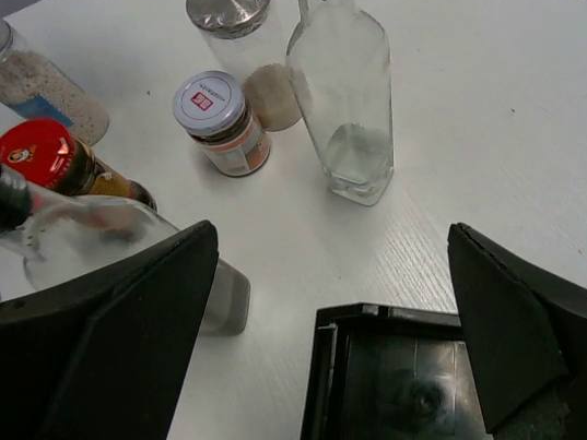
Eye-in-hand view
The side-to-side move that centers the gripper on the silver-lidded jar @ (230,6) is eighty-eight millimetres to the left.
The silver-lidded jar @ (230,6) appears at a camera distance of three hundred twenty-seven millimetres.
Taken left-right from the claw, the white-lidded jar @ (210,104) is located one hundred fourteen millimetres to the left.
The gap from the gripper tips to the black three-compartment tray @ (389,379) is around two hundred thirty-nine millimetres.
